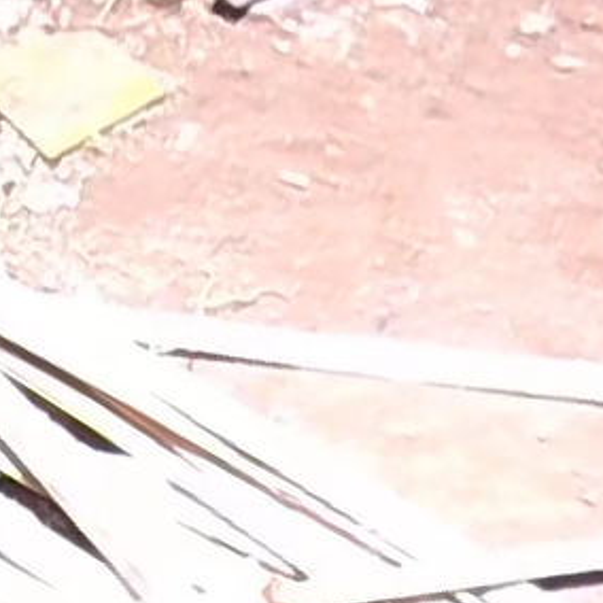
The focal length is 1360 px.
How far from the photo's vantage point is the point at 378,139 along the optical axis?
1139mm

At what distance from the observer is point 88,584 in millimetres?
801

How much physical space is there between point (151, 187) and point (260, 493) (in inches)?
13.64

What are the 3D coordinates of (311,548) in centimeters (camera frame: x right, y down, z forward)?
(0.6, 15.5, 84.8)

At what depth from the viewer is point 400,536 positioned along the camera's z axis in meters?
0.843

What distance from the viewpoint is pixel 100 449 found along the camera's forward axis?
2.983 feet

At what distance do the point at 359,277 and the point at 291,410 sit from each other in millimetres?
139

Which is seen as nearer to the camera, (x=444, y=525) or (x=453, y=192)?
(x=444, y=525)

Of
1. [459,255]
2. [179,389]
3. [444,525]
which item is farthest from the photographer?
[459,255]

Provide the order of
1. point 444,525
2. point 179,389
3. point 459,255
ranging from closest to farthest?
point 444,525 < point 179,389 < point 459,255

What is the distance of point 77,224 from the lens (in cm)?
110.3

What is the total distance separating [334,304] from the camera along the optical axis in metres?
1.000

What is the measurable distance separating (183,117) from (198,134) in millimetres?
31

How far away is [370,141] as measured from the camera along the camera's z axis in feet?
3.735

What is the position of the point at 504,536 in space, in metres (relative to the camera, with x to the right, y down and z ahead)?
(0.127, 0.147, 0.845)

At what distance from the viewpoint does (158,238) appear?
1074 mm

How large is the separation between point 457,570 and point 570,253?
0.302m

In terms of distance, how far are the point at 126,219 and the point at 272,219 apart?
0.119m

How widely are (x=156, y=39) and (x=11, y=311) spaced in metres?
0.359

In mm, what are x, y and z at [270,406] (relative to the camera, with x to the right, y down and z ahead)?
(-21, 72, 930)

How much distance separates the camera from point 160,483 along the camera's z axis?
887 mm

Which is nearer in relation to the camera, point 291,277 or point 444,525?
point 444,525

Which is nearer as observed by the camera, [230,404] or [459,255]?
[230,404]
